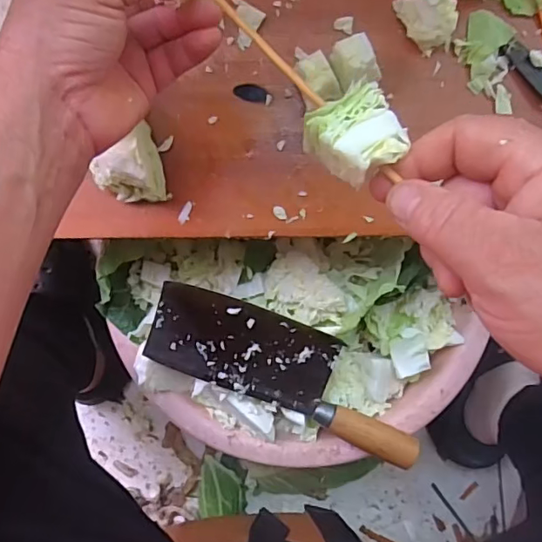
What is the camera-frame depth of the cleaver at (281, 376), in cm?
47.6
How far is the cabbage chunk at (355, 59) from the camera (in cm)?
38.3
